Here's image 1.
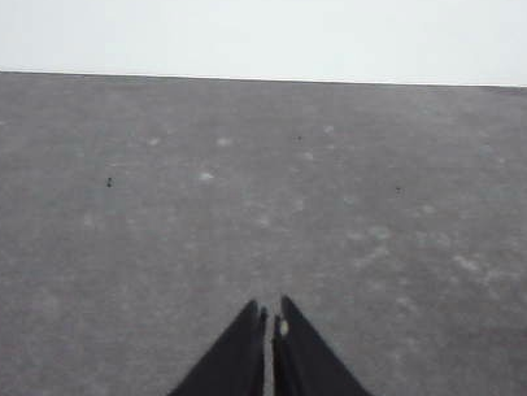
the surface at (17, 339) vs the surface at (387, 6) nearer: The surface at (17, 339)
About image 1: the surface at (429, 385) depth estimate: 30.2 centimetres
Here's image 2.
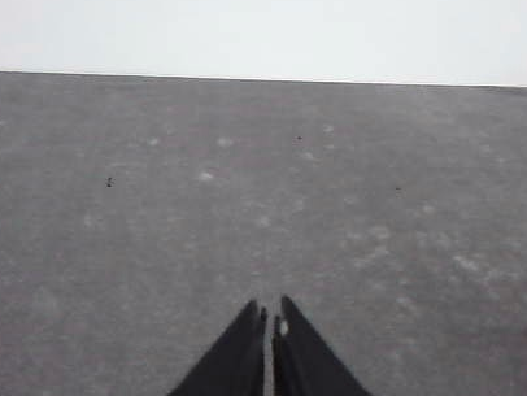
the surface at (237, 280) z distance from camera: 36.8 centimetres
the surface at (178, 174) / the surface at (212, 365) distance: 40.2 centimetres
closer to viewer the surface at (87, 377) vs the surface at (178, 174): The surface at (87, 377)
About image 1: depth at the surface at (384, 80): 75.4 centimetres
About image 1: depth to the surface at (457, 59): 74.7 centimetres
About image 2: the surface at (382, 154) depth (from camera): 55.8 centimetres
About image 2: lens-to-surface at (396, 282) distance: 37.7 centimetres
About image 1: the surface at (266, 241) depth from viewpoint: 41.1 centimetres
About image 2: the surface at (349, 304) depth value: 35.4 centimetres
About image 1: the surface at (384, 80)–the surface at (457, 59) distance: 9.5 centimetres
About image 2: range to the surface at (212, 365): 9.8 centimetres
